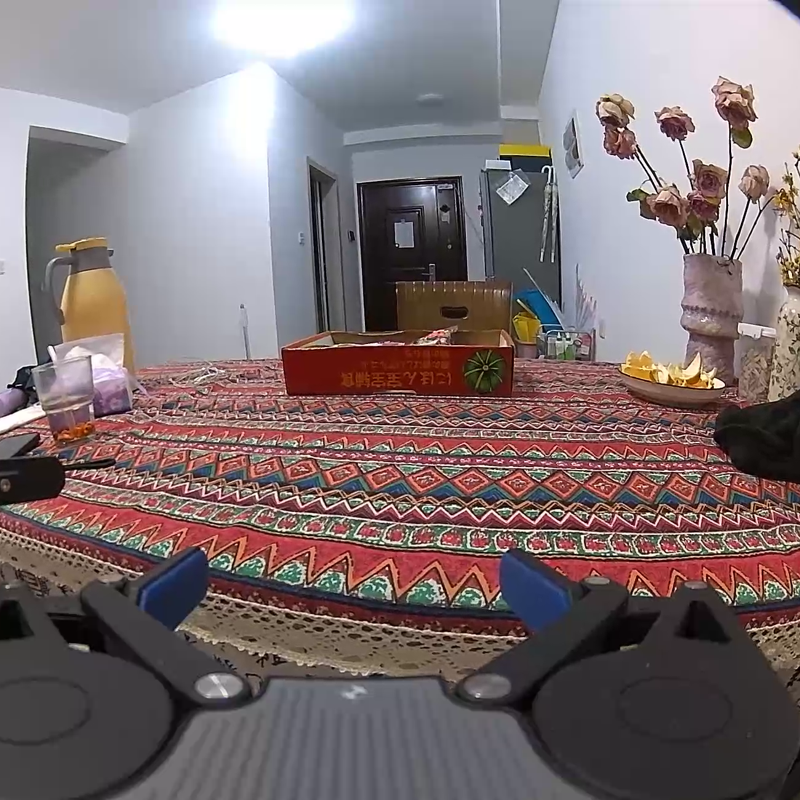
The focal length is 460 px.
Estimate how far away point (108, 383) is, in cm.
61.7
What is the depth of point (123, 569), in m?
0.265
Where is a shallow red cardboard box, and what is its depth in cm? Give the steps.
Position in the image: (332, 362)
Endpoints: (283, 363), (513, 363)
Size in pixels = 513 - 283 = 230 px
Actual size: about 31.9 cm
Distance from the camera = focal length * actual size / size in pixels = 460 * 31.9 / 230 = 63.8 cm
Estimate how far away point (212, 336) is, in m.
3.207
